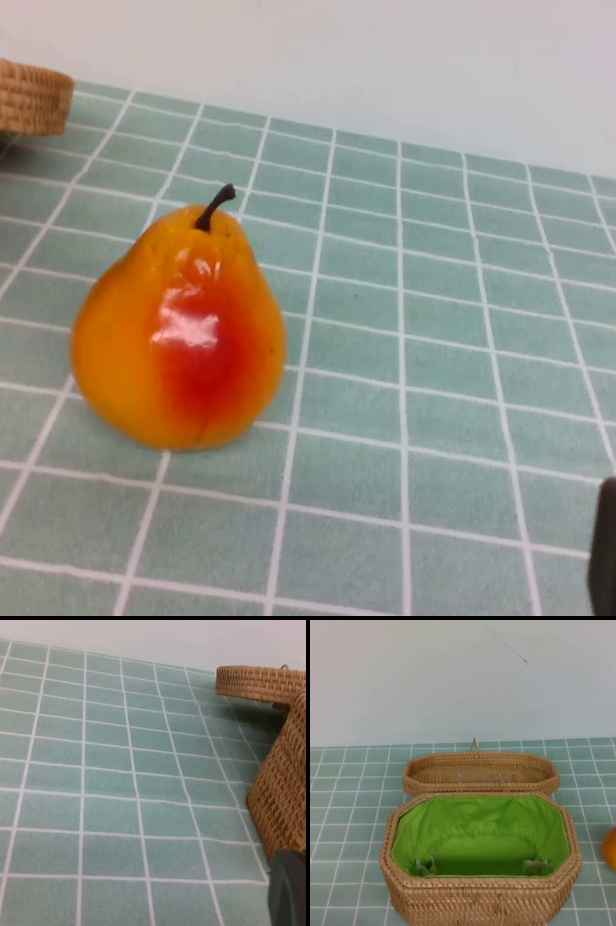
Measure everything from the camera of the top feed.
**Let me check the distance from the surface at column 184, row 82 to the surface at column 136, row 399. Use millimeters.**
345

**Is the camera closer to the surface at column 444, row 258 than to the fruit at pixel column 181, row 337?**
No.

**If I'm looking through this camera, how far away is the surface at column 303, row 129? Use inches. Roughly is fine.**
23

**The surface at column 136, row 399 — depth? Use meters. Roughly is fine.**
0.30

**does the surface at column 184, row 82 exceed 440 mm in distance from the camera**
Yes.

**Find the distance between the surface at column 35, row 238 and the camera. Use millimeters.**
428

